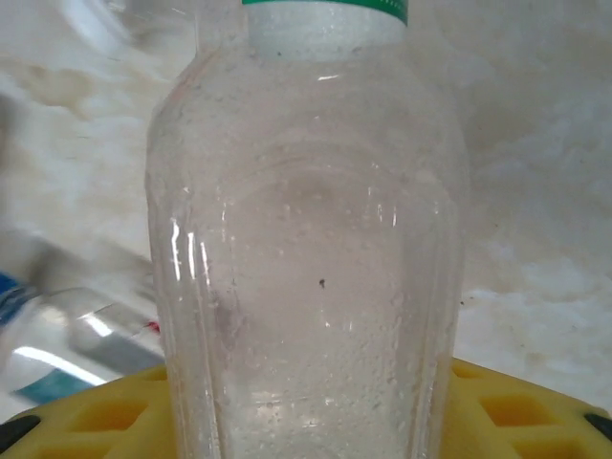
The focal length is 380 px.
The camera is separated from point (117, 58) by 22.5 cm.
Measured from the camera, point (534, 316) is 23.4 cm away.
The camera is separated from point (488, 14) by 22.6 cm.
The depth of point (129, 105) is 22.7 cm.
By my estimate, point (428, 33) is 22.6 cm from the camera.
The distance from point (534, 316) to point (428, 33) is 18.6 cm.
